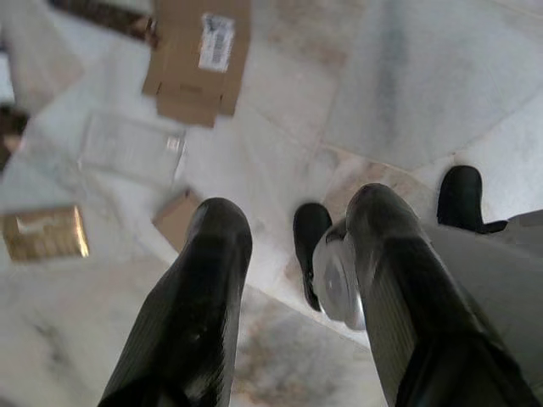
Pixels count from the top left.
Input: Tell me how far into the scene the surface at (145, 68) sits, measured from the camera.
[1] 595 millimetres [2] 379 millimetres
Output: 1
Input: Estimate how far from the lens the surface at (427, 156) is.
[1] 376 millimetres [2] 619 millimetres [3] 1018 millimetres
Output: 2
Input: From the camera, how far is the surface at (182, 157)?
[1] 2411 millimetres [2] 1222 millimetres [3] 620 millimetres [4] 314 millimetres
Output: 3
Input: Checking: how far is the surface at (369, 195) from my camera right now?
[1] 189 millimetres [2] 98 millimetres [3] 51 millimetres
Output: 2
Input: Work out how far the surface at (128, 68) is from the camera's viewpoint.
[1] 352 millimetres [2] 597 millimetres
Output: 2
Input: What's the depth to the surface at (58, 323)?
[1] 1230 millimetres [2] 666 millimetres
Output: 2
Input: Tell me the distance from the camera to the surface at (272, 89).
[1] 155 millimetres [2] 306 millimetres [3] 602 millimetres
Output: 3
